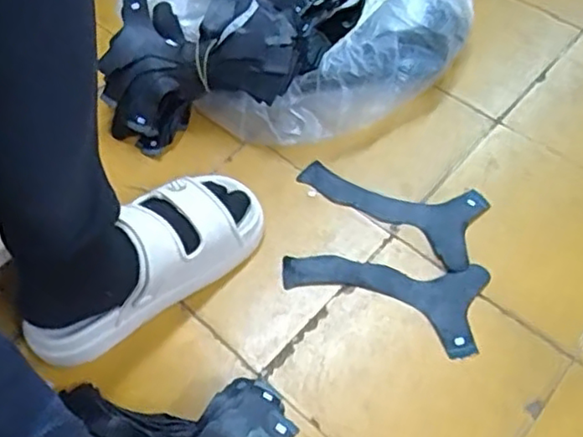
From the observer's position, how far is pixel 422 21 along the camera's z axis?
692 mm

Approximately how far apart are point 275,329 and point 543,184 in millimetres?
313

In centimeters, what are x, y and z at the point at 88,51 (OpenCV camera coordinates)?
(-12.4, -10.2, 38.7)

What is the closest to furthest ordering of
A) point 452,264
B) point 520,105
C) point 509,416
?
point 509,416 < point 452,264 < point 520,105

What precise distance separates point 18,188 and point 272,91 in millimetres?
321

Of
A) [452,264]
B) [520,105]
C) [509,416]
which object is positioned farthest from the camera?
[520,105]

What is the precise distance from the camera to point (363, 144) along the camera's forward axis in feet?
2.37

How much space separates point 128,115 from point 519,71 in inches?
18.00

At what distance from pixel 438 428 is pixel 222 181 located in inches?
12.08

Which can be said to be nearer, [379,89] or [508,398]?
[508,398]

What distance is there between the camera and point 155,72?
705 mm

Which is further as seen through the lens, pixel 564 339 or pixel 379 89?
pixel 379 89

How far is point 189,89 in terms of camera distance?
0.70m

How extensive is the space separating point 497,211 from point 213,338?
0.31m

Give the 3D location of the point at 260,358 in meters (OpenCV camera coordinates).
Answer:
(-0.029, 0.129, 0.609)

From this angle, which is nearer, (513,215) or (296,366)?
(296,366)

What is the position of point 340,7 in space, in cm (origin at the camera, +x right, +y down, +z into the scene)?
(5.4, -23.5, 71.0)

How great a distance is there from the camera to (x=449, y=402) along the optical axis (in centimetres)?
57.5

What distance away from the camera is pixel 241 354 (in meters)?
0.61

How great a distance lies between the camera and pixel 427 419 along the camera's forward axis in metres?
0.57

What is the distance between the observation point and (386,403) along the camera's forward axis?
1.898ft

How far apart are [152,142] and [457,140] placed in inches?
13.45

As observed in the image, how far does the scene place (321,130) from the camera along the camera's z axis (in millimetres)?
707
